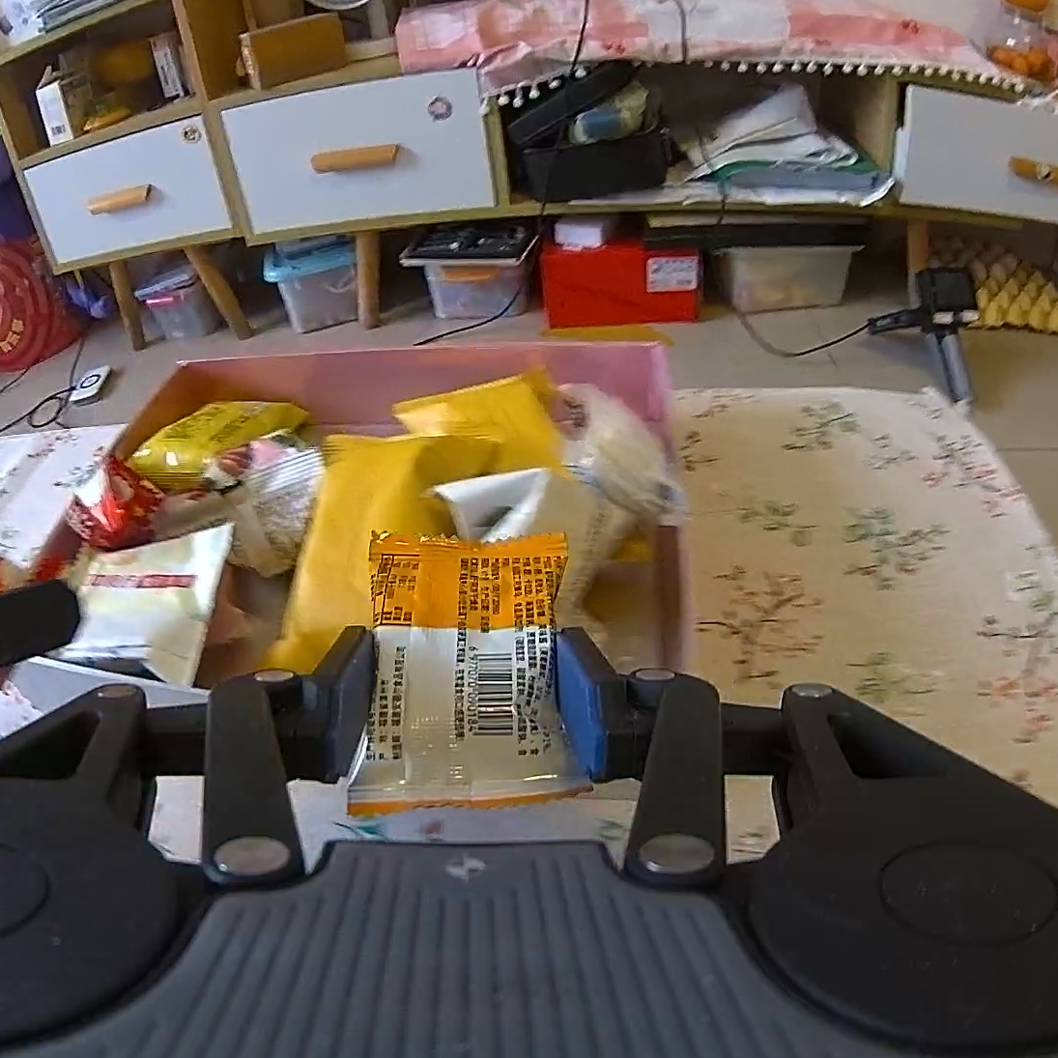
Q: Actual length of the red box @ (619, 282), please. Give it in inches.
A: about 9.1 inches
Q: Which one is deeper in the image, the floral cloth or the low wooden cabinet?
A: the low wooden cabinet
Q: distance camera the red box @ (619, 282)
Give it in inches.
A: about 38.8 inches
Q: What's the range from the camera to the pink cardboard box @ (431, 364)? Give it in inches.
A: about 13.6 inches
Q: How far is the floral cloth @ (885, 557) from the red box @ (619, 282)? Give it in inches.
A: about 31.2 inches
